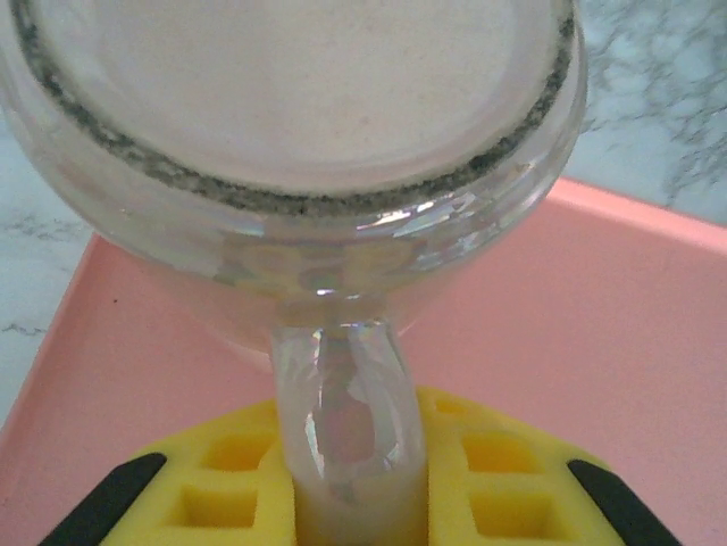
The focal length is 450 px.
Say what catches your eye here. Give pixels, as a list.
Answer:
- clear glass mug [297, 137]

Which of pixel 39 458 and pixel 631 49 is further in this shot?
pixel 631 49

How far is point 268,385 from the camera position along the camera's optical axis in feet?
0.643

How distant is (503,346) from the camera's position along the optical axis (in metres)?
0.212

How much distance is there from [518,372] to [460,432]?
0.500 ft

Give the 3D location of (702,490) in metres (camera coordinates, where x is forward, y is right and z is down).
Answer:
(0.205, 0.158, 0.102)

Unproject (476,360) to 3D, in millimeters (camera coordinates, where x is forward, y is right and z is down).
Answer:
(209, 54, 42)

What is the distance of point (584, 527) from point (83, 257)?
0.209 metres

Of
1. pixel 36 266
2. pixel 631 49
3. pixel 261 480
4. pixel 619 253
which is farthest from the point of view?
pixel 631 49

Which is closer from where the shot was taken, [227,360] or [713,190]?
[227,360]

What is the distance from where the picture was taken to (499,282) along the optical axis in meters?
0.220

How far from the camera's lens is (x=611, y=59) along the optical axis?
26.9cm

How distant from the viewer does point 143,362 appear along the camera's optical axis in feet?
0.631

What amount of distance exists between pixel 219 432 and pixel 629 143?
0.274m

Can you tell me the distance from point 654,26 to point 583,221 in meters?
0.153

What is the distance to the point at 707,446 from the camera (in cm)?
21.1

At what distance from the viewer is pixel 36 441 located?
0.178 m

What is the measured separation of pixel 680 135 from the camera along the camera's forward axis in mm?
260
